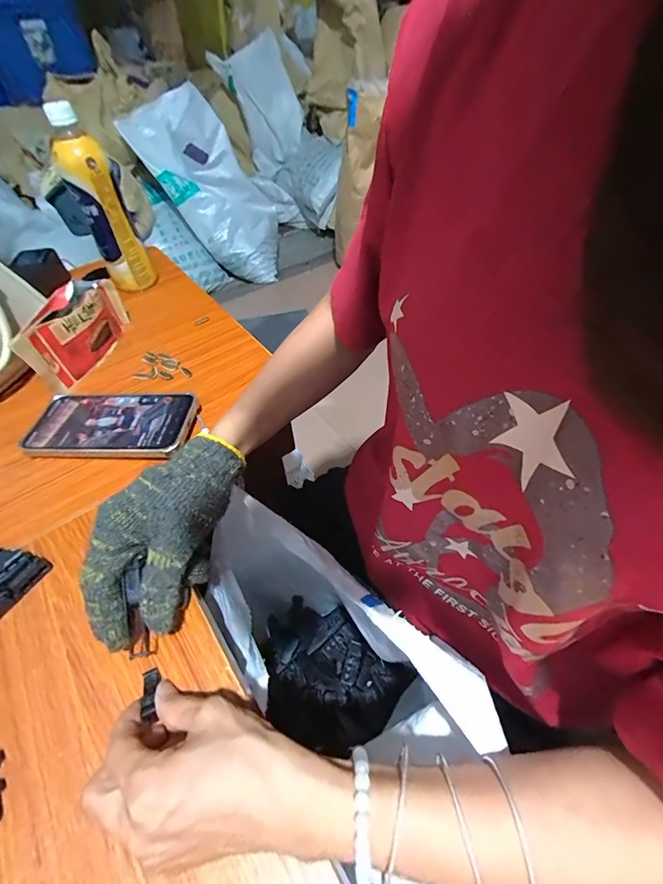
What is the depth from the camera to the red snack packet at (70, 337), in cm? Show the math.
Opposite edges: (115, 288), (34, 371)
True size across the line of sight ≈ 14.1 cm
Size in the image = √((115 - 34)² + (371 - 288)²) = 116 px
Focal length ≈ 380 px
Depth = focal length · true size / size in the image = 380 · 14.1 / 116 = 46.2 cm
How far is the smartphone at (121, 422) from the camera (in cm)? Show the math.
Opposite edges: (32, 426), (193, 425)
True size across the line of sight ≈ 16.9 cm
Size in the image = √((193 - 32)² + (426 - 425)²) = 161 px
Depth = focal length · true size / size in the image = 380 · 16.9 / 161 = 39.9 cm
